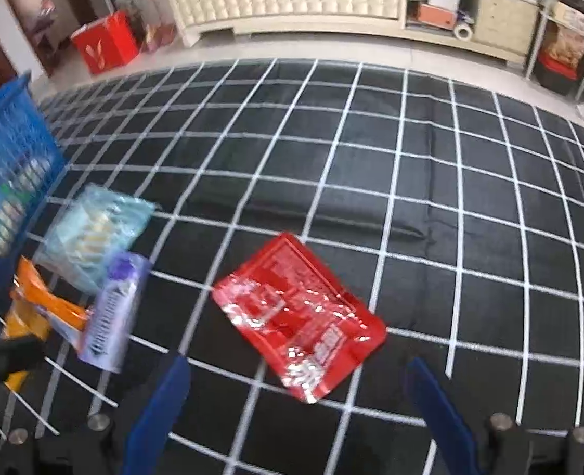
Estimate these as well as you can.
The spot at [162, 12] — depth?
153.0 cm
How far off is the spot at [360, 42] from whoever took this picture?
119.4 cm
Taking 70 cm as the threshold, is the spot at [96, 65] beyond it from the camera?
Yep
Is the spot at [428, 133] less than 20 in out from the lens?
Yep
